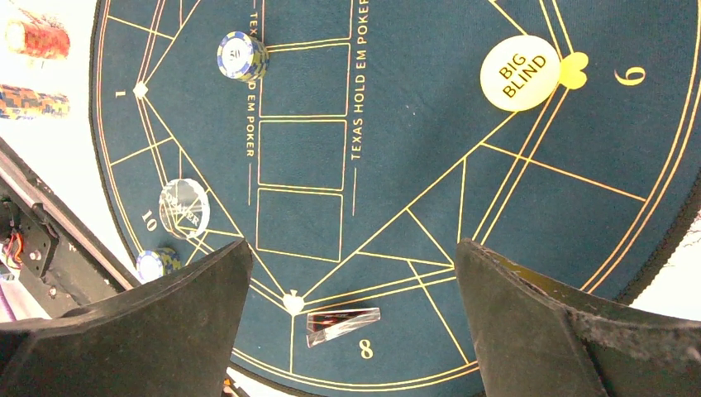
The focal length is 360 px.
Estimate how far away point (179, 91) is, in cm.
37.0
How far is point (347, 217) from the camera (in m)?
0.308
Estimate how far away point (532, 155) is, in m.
0.250
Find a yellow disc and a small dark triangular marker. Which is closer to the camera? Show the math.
Yellow disc: at (519, 74), depth ≈ 24.4 cm
Small dark triangular marker: at (329, 324), depth ≈ 29.0 cm
Comparison: 24.4 < 29.0
Closer to the camera: yellow disc
